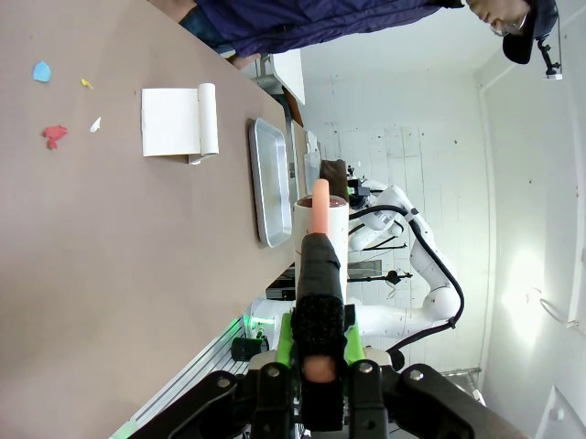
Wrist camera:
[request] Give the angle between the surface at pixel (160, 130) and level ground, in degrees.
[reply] 49
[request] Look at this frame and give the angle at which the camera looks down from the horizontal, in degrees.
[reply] 14
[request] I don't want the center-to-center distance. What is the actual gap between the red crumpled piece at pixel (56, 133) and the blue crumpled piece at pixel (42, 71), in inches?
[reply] 1.9
